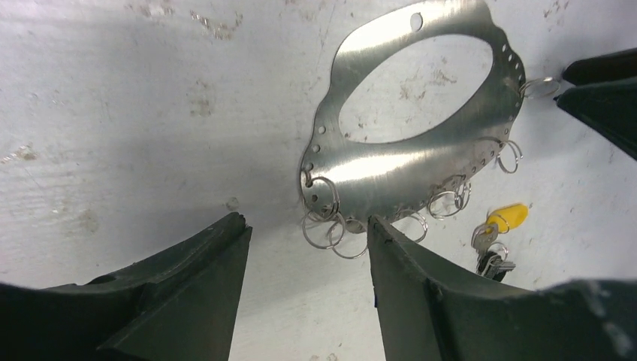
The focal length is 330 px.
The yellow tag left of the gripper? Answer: no
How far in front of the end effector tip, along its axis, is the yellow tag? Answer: 6.8 cm
